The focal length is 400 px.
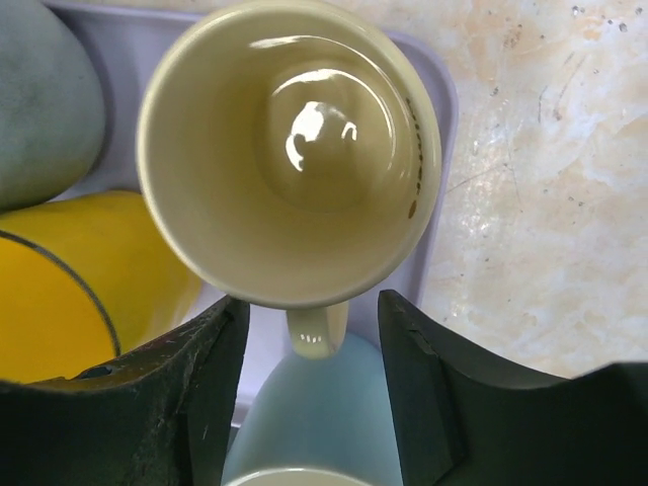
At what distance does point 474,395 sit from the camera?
0.060 metres

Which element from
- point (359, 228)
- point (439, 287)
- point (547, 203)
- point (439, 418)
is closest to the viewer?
point (439, 418)

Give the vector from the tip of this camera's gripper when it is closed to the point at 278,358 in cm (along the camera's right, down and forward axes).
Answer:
(-2.3, 4.7, 8.7)

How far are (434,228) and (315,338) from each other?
3.94 inches

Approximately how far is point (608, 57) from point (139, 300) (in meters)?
0.219

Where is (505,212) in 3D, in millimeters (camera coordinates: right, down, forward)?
(90, -17, 194)

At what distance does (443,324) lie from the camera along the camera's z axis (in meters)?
0.218

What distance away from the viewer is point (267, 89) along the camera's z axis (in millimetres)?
135

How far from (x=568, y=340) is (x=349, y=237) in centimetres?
15.6

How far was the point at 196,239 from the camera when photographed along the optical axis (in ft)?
0.359

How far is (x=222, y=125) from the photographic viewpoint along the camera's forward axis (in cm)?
12.7

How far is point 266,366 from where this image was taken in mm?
238

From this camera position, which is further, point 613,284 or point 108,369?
point 613,284

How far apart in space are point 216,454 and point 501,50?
19.0 cm

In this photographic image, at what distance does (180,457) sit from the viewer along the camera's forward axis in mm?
80

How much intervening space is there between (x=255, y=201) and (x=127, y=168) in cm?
10.7

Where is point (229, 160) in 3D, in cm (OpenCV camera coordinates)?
(-3.2, -2.9, 13.3)

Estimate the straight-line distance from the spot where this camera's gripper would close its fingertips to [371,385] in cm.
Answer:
5.3

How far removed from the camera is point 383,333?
0.141m

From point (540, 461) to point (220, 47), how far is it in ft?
0.358

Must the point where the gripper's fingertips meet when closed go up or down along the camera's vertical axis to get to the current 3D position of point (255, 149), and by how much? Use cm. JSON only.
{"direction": "up", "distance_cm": 5.5}

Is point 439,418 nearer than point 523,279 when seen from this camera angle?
Yes

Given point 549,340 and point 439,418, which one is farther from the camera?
point 549,340

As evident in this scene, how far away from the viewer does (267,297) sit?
10.6cm

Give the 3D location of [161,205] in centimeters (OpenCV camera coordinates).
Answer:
(-4.1, -1.0, 10.1)

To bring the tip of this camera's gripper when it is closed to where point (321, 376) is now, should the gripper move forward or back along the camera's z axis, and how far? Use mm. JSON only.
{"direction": "forward", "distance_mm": 19}

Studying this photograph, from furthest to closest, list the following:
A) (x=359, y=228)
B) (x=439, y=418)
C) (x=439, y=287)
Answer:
(x=439, y=287), (x=359, y=228), (x=439, y=418)
